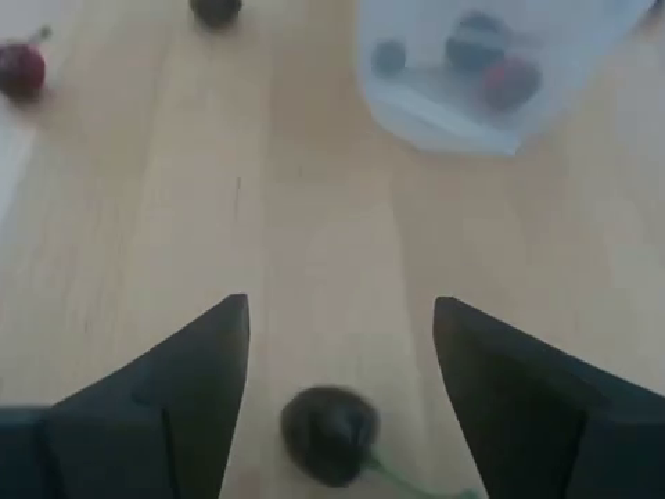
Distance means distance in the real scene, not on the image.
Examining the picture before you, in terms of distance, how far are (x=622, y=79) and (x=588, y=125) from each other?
0.04 metres

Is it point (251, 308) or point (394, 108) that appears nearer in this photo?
point (251, 308)

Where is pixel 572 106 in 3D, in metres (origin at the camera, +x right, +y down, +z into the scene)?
(0.108, -0.065, 0.209)

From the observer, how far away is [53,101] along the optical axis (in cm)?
18.8

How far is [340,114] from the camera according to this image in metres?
0.20

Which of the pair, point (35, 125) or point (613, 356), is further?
point (35, 125)

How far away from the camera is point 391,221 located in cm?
17.0

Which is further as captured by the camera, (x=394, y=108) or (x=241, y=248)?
(x=394, y=108)

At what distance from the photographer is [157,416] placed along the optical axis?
0.06m

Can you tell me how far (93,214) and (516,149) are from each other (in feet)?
0.56

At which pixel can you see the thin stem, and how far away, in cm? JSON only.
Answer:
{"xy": [395, 476], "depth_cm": 12.7}

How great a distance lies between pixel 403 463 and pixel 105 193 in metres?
0.14

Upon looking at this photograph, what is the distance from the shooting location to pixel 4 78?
0.18 m

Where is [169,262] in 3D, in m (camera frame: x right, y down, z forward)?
(-0.057, 0.005, 0.154)

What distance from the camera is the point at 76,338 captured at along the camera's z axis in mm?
138

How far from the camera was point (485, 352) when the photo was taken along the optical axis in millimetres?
83

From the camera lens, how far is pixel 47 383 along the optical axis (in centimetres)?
13.1

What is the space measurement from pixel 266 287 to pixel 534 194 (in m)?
0.11
